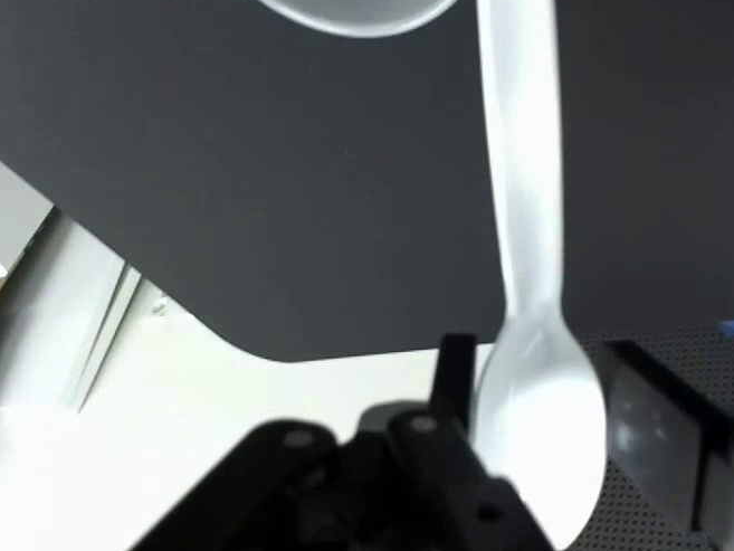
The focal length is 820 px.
pixel [721, 311] depth from viewpoint (inches) = 19.4
the handle seen at [524, 108] depth from viewpoint (inches) = 5.7
camera-to-pixel [429, 85] distance (inches) = 16.5
